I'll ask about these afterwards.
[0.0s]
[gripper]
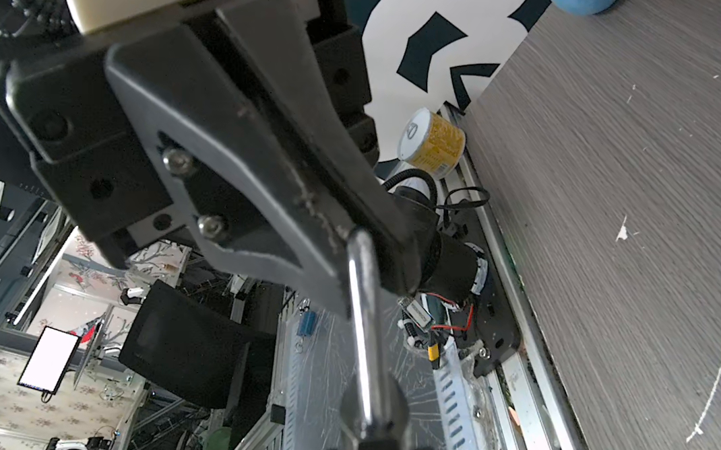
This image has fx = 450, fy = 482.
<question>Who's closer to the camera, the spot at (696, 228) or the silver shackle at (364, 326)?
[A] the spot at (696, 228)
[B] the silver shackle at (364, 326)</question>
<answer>B</answer>
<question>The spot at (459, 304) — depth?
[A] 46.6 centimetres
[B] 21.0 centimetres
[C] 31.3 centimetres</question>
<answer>A</answer>
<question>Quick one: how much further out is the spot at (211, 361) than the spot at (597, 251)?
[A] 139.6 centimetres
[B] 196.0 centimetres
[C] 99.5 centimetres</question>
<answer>A</answer>
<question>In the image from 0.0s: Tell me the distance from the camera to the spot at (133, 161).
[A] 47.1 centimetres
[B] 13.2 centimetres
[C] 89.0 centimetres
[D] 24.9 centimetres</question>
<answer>B</answer>
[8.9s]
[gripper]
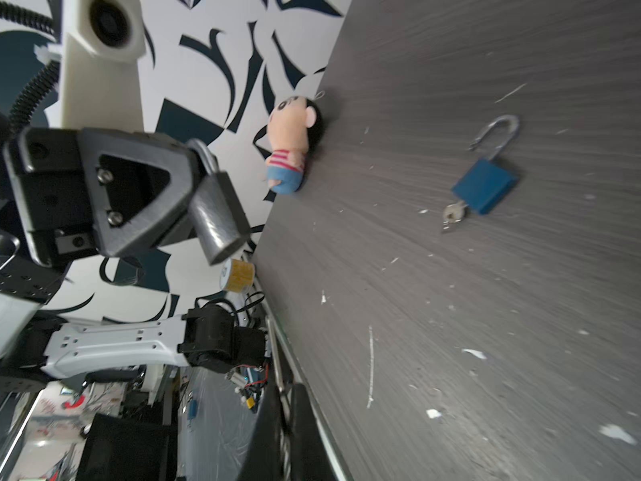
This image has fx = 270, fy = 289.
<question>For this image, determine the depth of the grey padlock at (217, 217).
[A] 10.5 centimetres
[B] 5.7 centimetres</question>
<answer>A</answer>
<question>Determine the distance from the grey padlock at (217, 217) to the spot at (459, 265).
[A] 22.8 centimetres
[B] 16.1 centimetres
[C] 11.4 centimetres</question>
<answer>A</answer>
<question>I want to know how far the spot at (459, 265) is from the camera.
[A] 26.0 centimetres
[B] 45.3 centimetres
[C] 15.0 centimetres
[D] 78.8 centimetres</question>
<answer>A</answer>
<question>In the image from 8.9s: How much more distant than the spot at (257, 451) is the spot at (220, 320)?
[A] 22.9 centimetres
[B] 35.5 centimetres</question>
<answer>B</answer>
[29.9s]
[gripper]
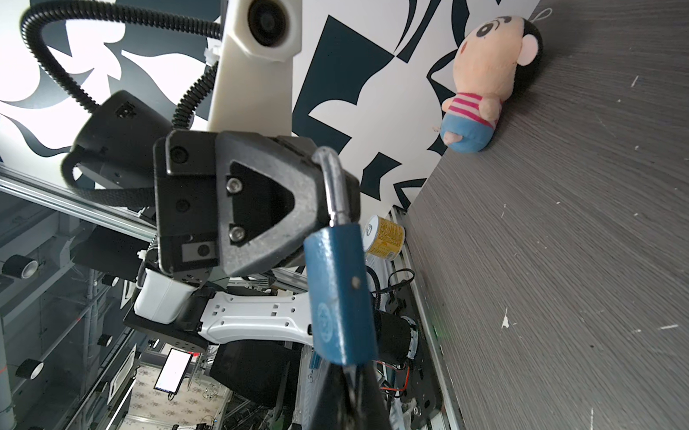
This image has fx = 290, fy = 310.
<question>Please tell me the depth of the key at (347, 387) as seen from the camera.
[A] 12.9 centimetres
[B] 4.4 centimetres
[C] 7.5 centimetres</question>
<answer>C</answer>
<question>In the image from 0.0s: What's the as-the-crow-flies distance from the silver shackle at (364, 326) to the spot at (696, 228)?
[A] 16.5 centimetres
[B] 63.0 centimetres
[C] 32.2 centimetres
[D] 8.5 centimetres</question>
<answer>C</answer>
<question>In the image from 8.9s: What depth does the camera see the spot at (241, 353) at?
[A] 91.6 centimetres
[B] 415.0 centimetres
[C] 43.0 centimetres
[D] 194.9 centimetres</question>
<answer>C</answer>
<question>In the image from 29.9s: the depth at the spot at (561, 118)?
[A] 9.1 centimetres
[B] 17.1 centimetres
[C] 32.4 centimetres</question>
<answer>C</answer>
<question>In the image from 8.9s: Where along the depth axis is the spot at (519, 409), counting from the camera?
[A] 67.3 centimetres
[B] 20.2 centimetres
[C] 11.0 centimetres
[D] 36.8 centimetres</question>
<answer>B</answer>
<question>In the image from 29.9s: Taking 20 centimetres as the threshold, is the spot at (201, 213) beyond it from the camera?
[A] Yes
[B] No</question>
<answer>B</answer>
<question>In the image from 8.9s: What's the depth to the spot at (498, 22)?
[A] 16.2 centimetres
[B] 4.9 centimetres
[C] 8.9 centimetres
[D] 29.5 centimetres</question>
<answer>D</answer>
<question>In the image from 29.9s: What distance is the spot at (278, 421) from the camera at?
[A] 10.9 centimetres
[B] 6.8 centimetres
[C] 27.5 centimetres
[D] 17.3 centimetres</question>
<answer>B</answer>
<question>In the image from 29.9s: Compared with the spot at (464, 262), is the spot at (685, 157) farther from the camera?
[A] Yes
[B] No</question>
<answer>B</answer>
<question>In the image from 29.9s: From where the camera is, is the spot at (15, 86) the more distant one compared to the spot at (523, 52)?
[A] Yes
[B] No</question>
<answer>A</answer>
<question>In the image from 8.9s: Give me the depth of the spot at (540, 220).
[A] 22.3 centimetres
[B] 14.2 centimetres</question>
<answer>A</answer>
